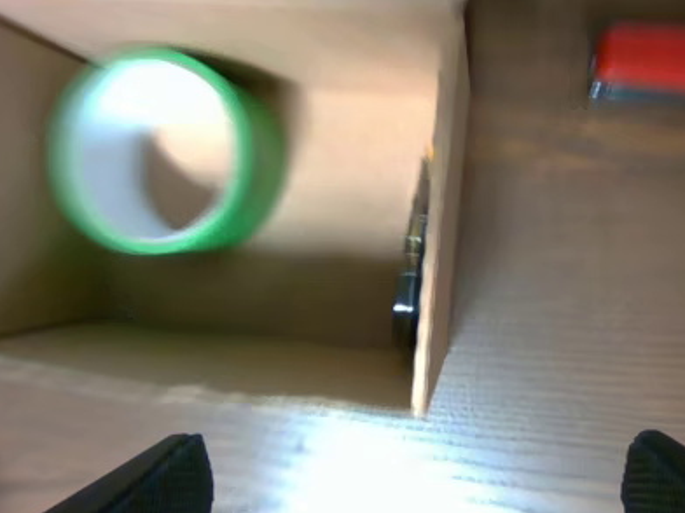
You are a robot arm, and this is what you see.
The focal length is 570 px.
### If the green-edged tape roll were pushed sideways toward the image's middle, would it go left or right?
Right.

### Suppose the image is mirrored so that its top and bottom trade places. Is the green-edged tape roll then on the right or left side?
Left.

